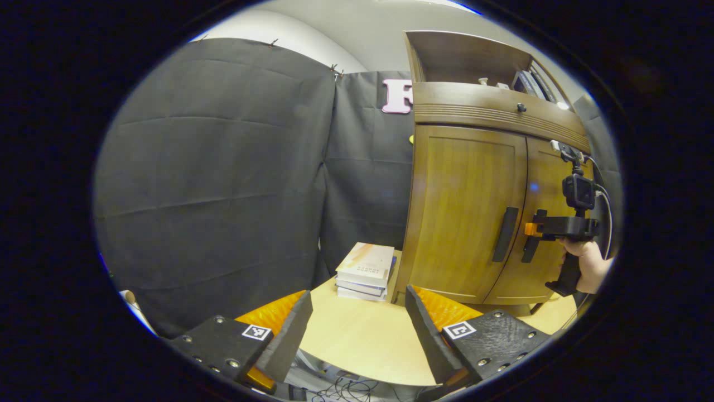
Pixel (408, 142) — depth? 96.2 centimeters.
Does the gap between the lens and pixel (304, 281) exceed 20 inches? Yes.
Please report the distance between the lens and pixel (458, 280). 41.4 centimeters.
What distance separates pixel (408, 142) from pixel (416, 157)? 62.5 centimeters.
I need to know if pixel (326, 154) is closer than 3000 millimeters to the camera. Yes.
